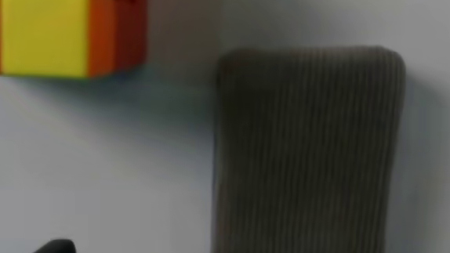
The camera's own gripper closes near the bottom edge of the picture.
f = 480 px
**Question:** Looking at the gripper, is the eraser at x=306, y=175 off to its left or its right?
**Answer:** Right

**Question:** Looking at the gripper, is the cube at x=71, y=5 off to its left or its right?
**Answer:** Left

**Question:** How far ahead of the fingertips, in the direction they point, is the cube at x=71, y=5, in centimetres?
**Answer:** 1.5 cm

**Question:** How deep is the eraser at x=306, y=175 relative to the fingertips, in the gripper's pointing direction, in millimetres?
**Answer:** 42 mm

